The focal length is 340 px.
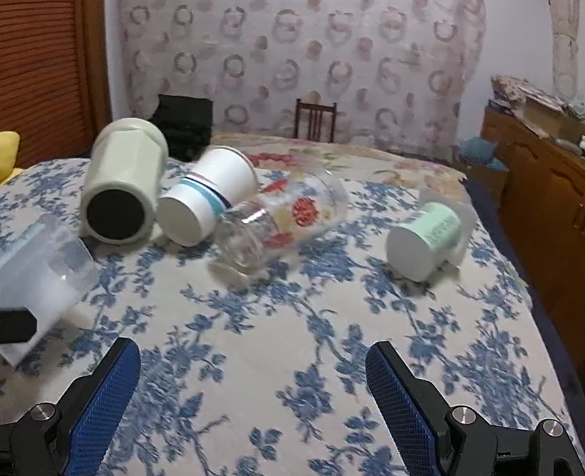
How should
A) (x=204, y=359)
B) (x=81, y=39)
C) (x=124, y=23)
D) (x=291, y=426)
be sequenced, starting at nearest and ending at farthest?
(x=291, y=426) < (x=204, y=359) < (x=81, y=39) < (x=124, y=23)

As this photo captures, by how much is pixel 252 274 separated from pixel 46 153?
3.706ft

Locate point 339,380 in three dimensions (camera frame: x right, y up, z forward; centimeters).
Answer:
(3.0, -8.5, 19.2)

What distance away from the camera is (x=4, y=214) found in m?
0.32

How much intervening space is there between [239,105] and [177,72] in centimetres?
46.6

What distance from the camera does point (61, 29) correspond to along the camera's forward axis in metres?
0.87

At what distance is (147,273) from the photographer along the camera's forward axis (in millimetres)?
256

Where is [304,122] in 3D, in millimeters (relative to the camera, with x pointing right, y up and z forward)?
(87, 717, 2056)

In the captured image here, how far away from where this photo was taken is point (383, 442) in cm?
15.7

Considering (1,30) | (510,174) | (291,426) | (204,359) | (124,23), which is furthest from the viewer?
(124,23)

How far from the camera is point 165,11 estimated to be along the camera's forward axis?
1.71m

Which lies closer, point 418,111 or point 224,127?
point 418,111

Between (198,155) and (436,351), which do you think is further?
(198,155)

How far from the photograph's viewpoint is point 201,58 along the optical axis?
1.88 metres

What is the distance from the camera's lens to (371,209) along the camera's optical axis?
0.38 metres

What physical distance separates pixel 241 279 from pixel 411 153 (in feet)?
6.69

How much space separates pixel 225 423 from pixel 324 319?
102mm

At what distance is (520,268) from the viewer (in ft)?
2.66

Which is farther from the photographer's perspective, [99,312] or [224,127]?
[224,127]

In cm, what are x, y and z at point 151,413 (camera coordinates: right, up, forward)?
(-7.5, -9.6, 15.9)

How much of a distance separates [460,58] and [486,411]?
2130 mm

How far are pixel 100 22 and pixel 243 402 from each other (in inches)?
87.59

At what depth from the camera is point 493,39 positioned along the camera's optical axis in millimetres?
1609
